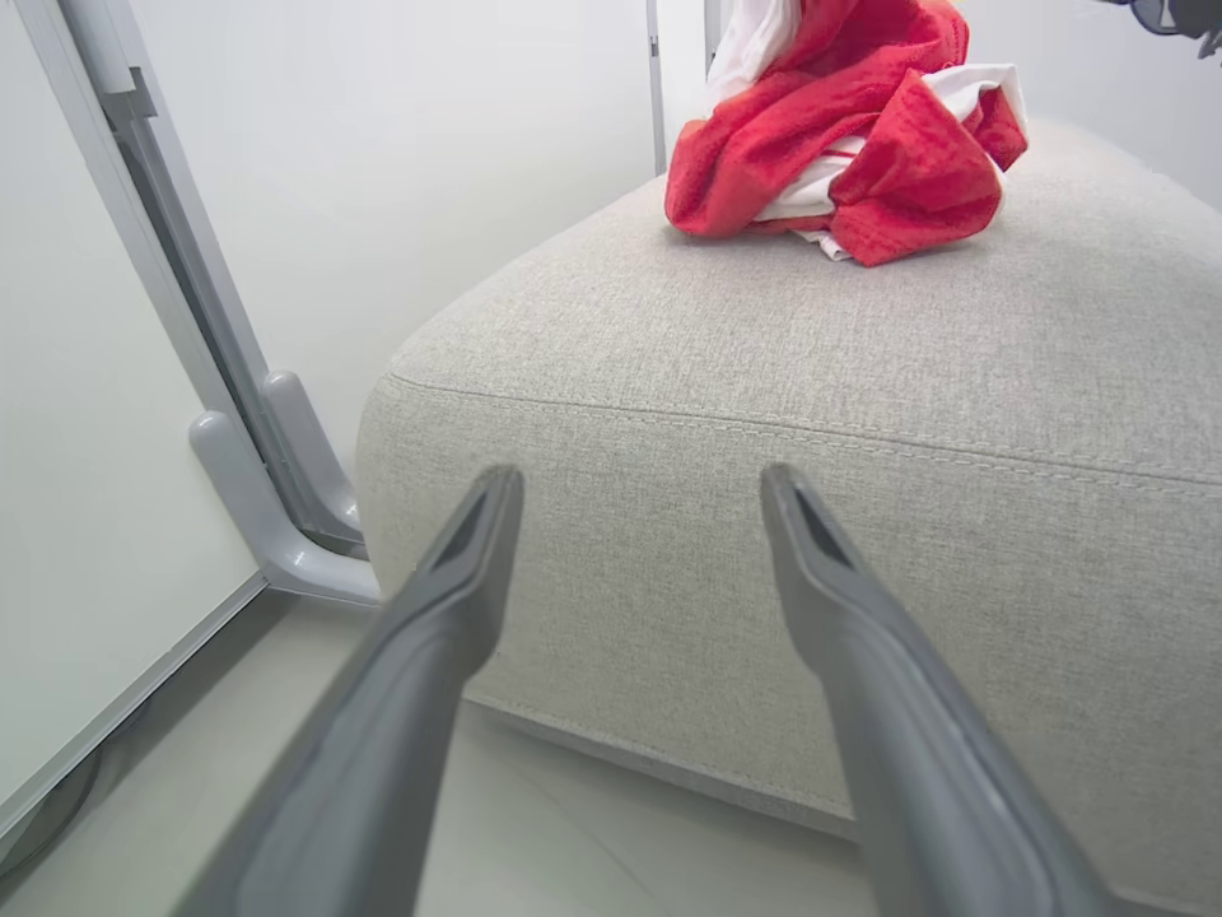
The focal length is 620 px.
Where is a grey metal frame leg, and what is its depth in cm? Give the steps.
Location: (267, 497)
Opposite edges: (189, 435), (342, 600)
Size in pixels = sqrt((342 - 189)**2 + (600 - 435)**2) = 225 px
Real size ~ 19.8 cm
Depth = focal length * real size / size in pixels = 620 * 19.8 / 225 = 54.6 cm
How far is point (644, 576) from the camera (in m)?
0.290
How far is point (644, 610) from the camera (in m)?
0.300
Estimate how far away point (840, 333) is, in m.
0.282
